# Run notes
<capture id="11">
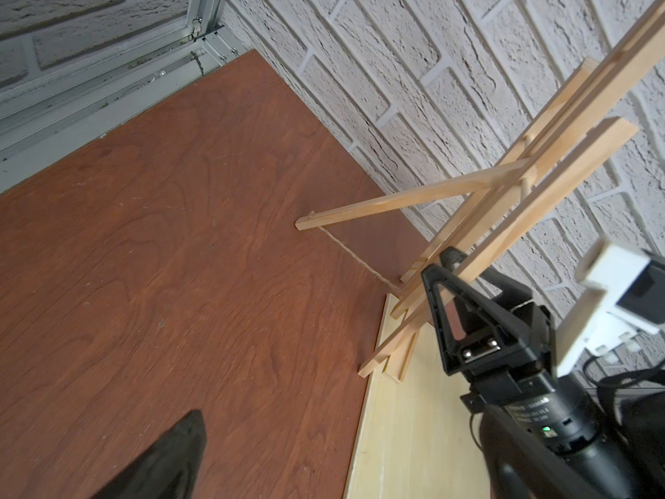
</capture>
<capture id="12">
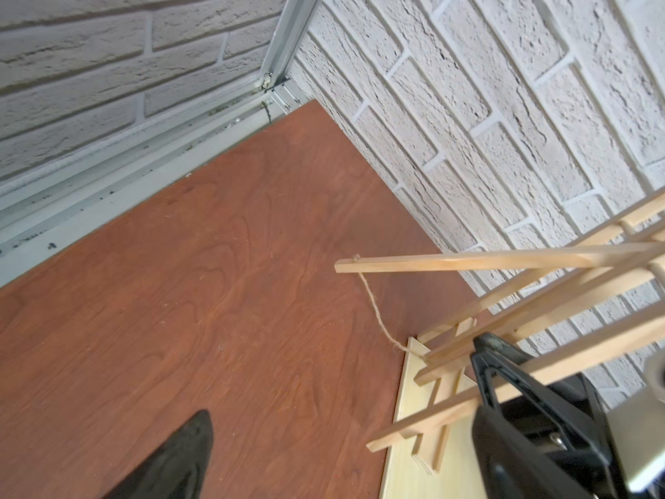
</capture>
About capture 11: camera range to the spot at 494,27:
34.0 cm.
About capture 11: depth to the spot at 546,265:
52.9 cm.
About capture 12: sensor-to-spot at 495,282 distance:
54.9 cm.
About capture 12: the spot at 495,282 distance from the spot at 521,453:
55.8 cm.
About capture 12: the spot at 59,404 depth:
22.2 cm.
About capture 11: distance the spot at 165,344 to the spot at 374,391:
26.3 cm.
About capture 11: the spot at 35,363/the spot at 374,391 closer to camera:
The spot at 35,363.
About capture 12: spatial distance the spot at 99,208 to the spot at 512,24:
51.0 cm.
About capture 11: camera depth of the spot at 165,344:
26.7 cm.
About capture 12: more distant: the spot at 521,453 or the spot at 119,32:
The spot at 119,32.
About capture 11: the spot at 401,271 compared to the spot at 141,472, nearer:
The spot at 141,472.
